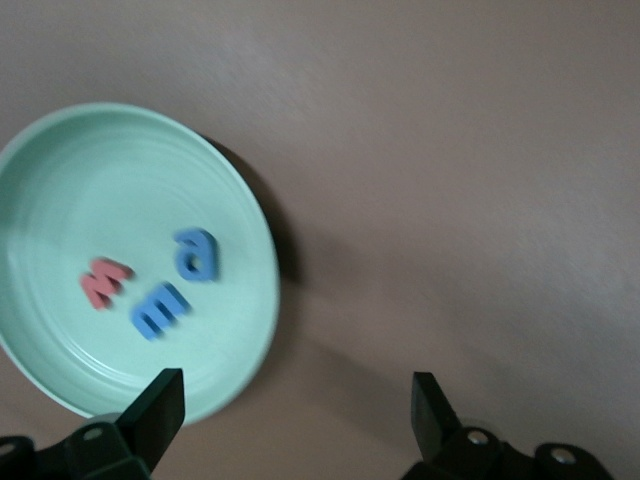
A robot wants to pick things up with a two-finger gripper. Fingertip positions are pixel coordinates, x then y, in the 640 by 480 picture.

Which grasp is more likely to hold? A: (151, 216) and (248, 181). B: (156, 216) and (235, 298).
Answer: B

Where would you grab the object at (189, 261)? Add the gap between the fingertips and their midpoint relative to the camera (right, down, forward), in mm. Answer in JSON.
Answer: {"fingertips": [[165, 257], [232, 251]], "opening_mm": 46, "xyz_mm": [-79, 7, 245]}

